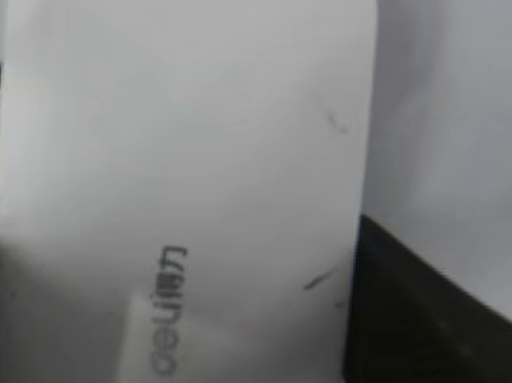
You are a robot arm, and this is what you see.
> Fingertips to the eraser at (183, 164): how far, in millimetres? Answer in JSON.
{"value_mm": 28}
